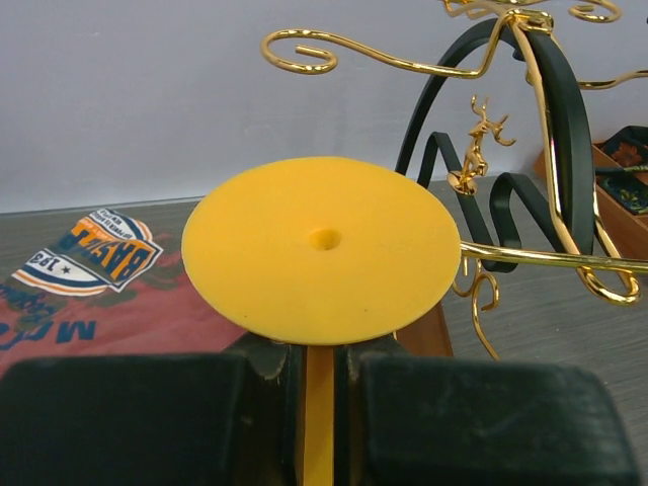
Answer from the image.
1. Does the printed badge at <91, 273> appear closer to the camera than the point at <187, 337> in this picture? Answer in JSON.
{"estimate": false}
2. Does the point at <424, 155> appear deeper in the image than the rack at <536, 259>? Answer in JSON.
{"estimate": true}
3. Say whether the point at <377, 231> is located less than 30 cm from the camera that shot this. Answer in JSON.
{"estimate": true}
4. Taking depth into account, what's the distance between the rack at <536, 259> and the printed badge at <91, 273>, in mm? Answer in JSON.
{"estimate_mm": 395}
